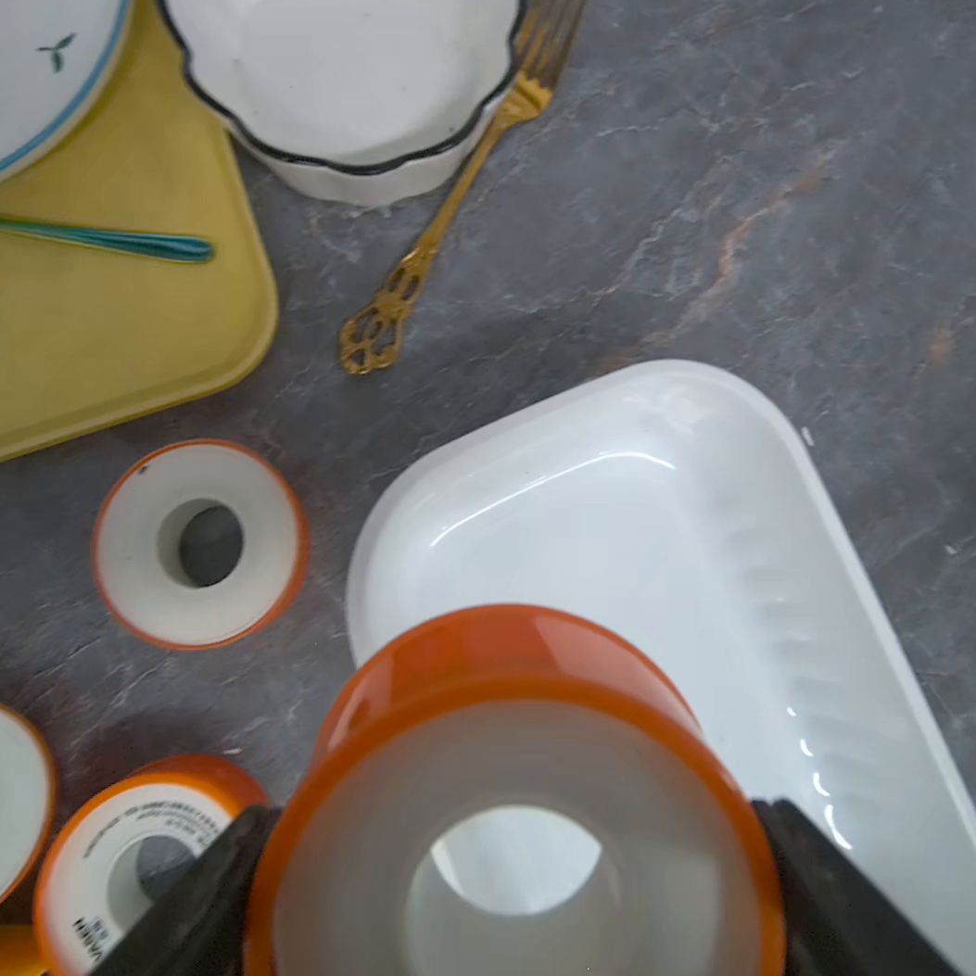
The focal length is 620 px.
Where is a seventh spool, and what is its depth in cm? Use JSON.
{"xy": [130, 539], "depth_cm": 22.4}
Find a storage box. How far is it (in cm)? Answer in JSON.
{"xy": [832, 589], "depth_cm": 22.5}
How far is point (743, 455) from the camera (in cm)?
23.7
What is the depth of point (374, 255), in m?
0.276
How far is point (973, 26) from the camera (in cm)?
33.9
